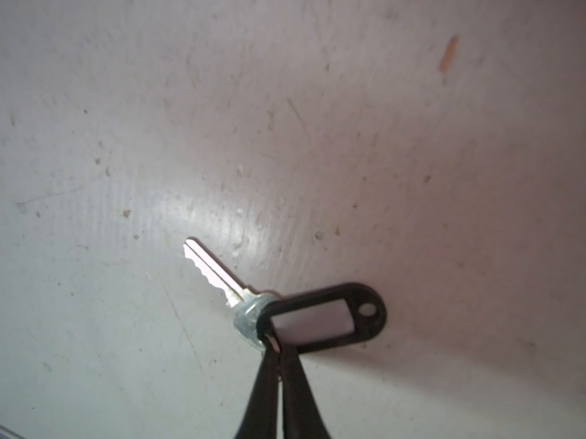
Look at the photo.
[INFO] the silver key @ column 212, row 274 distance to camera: 9.6 cm.
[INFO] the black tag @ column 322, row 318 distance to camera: 9.3 cm.
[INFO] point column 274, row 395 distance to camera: 6.9 cm.
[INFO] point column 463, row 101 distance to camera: 6.6 cm.
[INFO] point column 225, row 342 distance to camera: 10.7 cm.
